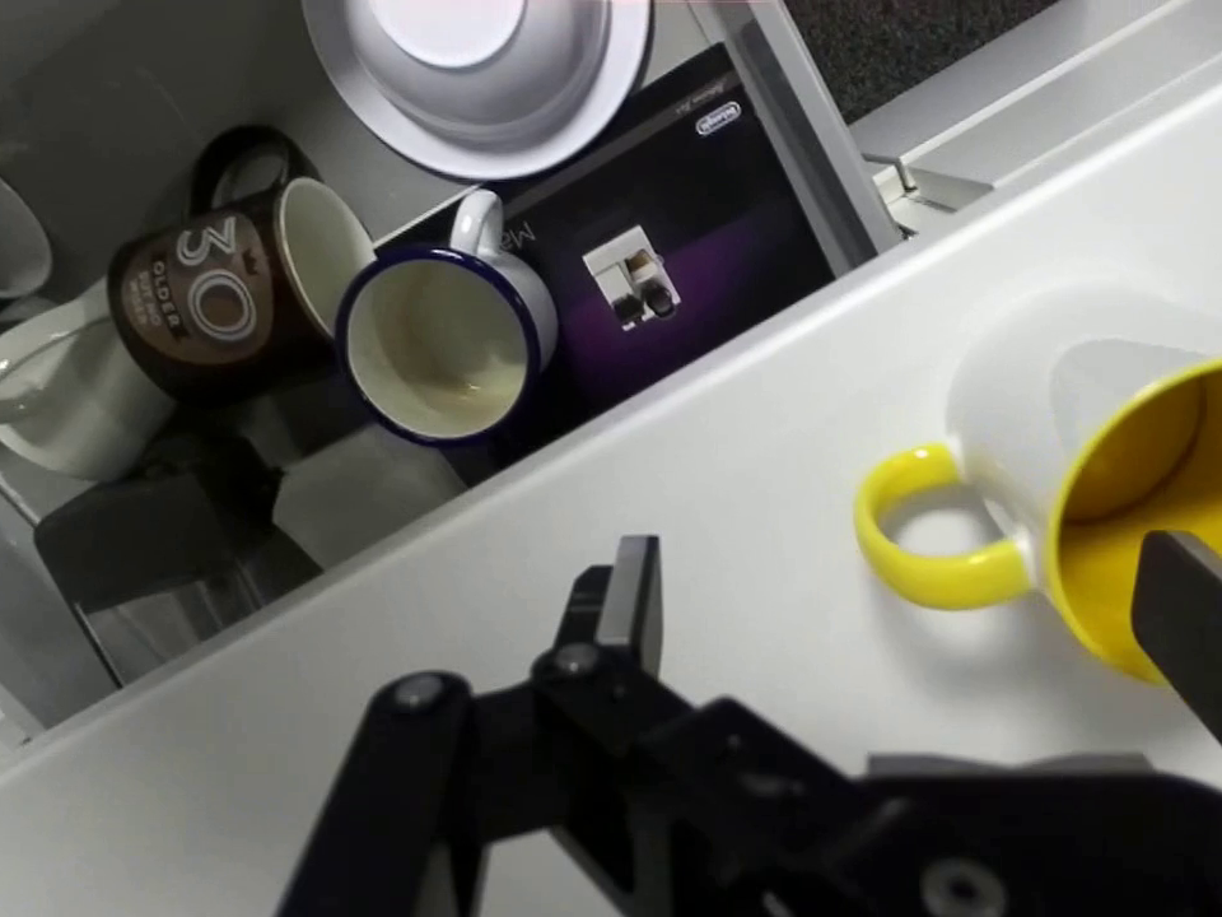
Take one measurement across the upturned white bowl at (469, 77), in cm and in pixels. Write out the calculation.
True span: about 14.5 cm
Opposite edges: (337, 90), (630, 90)
Apparent span = 630 - 337 = 293 px
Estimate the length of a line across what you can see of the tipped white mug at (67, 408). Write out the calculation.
True span: about 8.9 cm
Opposite edges: (18, 324), (110, 479)
Apparent span = sqrt((110 - 18)^2 + (479 - 324)^2) = 180 px
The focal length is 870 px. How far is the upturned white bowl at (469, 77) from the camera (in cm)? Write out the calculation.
Depth = focal length * true span / apparent span = 870 * 14.5 / 293 = 43.1 cm
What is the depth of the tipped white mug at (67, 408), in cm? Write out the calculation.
Depth = focal length * true span / apparent span = 870 * 8.9 / 180 = 43.0 cm
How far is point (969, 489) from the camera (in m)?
0.288
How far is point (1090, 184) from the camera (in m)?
0.261
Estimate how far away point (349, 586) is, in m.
0.309
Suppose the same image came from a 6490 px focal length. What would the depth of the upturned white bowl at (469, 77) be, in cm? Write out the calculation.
Depth = focal length * true span / apparent span = 6490 * 14.5 / 293 = 321.2 cm
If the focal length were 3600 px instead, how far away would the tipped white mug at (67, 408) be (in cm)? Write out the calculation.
Depth = focal length * true span / apparent span = 3600 * 8.9 / 180 = 178.0 cm
